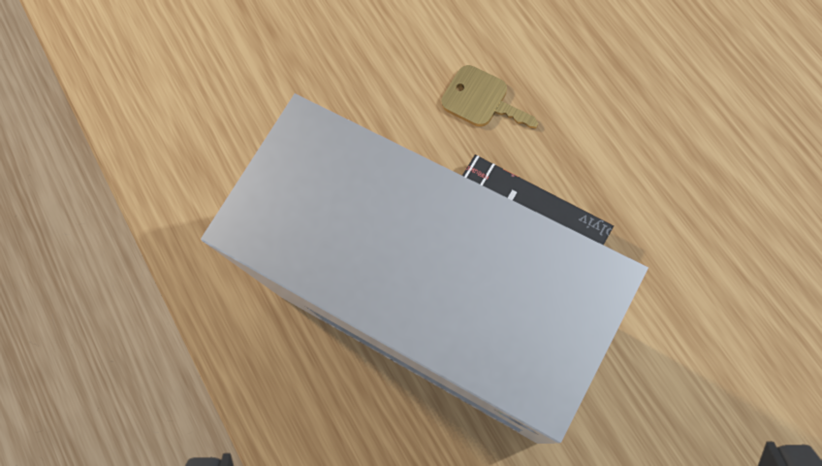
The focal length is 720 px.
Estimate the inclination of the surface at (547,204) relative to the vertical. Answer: 90 deg
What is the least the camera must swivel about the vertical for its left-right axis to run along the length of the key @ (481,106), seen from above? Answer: 31 deg
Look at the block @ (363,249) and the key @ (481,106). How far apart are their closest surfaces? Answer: 0.05 metres
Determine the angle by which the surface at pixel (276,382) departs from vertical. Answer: 90 deg
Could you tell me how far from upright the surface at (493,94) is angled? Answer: 90 deg
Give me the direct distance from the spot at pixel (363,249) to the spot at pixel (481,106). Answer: 0.13 metres
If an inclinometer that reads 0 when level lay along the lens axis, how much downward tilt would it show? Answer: 73 deg
